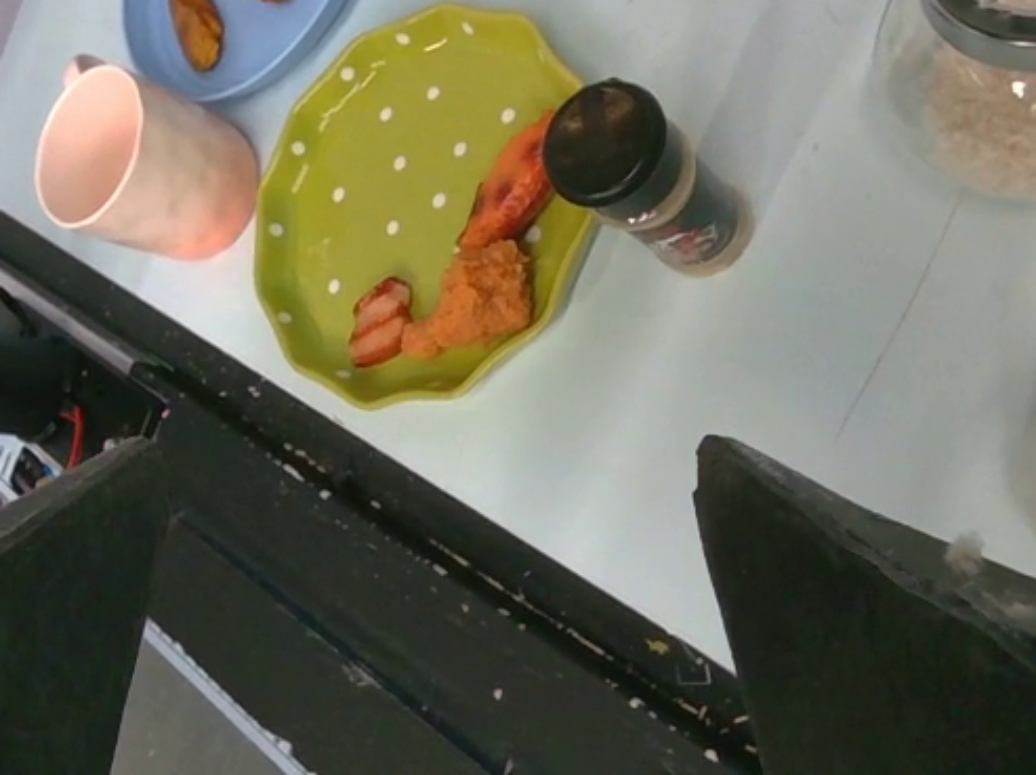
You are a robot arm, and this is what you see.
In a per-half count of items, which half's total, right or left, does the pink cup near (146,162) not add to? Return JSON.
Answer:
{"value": "right"}
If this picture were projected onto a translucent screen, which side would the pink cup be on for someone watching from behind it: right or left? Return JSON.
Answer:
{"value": "right"}
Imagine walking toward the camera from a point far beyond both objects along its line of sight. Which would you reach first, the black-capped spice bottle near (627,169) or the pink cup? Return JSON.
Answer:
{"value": "the pink cup"}
